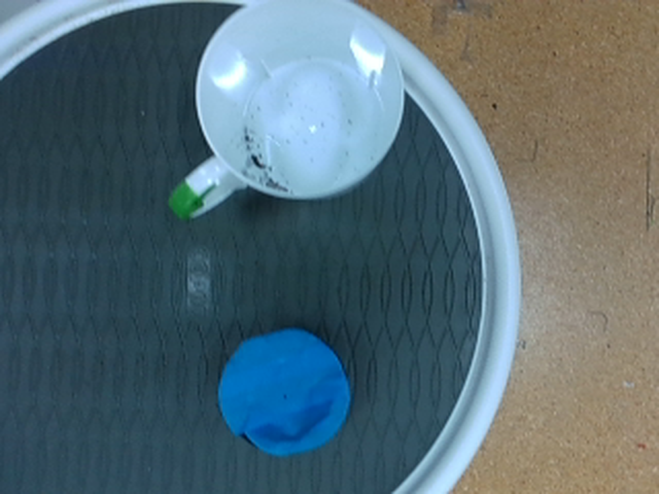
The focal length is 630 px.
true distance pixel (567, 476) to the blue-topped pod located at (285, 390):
30 centimetres
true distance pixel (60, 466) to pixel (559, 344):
34 centimetres
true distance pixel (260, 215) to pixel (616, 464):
34 centimetres
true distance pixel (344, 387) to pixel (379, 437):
5 centimetres
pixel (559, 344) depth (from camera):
47 centimetres
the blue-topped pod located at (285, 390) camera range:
26 centimetres
